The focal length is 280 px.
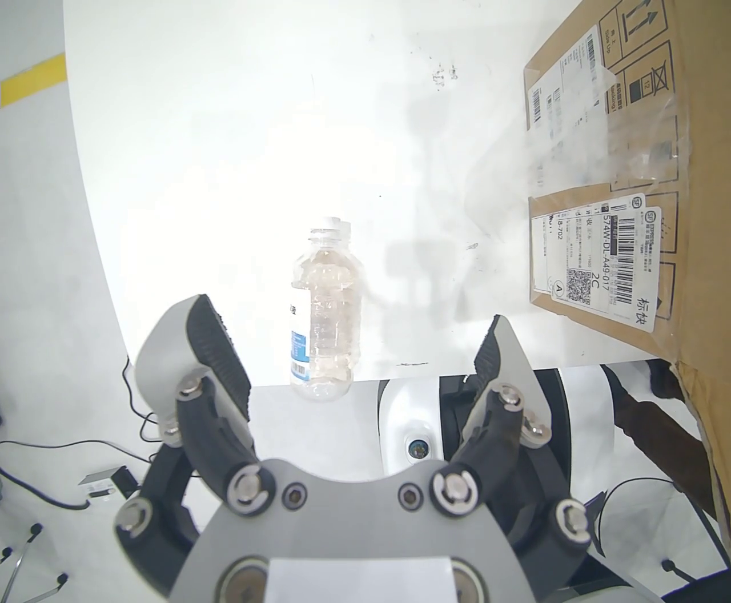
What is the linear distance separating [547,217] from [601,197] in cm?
6.6

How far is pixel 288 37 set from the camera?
258 mm

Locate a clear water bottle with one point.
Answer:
(327, 276)

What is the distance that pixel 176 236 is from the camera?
0.308m

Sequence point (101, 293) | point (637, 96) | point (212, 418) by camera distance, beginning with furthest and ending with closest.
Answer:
point (101, 293) > point (637, 96) > point (212, 418)

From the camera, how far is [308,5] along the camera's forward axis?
250mm

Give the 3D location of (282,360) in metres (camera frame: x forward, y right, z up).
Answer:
(0.327, -0.087, -0.066)

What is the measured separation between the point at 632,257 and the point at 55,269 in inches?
63.95

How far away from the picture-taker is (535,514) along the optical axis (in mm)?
66

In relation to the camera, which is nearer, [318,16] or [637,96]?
[637,96]

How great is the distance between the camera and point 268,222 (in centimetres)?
29.7

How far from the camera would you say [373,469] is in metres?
1.085

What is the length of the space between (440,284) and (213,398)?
26.1 centimetres

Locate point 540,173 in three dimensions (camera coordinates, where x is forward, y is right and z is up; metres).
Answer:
(0.257, 0.180, 0.128)

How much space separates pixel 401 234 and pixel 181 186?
9.83 inches

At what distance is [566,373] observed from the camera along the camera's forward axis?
1.997 ft

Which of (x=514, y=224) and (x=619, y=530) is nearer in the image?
(x=514, y=224)

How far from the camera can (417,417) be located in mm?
628
